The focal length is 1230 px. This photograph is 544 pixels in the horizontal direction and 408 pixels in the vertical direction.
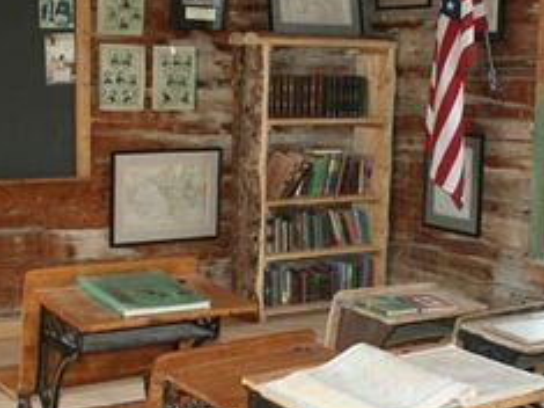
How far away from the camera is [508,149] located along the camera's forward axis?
6655 mm

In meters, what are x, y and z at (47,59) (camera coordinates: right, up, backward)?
(-1.18, 0.76, -6.63)

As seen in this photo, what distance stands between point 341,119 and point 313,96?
226 millimetres

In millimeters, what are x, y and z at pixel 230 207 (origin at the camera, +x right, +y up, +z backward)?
(-243, -22, -7289)

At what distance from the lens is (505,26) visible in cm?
662

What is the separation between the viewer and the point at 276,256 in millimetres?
6968

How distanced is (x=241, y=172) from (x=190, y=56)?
71 centimetres

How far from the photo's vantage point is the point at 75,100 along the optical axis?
265 inches

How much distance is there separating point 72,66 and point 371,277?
2.14 m

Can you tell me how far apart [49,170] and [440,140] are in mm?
2224

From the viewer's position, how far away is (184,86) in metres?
7.03

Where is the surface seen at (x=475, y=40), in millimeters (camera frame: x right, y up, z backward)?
(1033, 827, -6205)

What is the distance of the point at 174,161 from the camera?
7067 millimetres

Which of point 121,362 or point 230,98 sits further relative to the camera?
point 230,98

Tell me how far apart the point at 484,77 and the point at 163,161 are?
1.87 meters

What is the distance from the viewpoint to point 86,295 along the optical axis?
13.3ft

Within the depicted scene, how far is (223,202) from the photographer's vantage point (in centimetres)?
728

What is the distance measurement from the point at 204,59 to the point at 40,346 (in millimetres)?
3232

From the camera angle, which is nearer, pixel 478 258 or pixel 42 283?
pixel 42 283

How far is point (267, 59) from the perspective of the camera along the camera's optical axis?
680cm
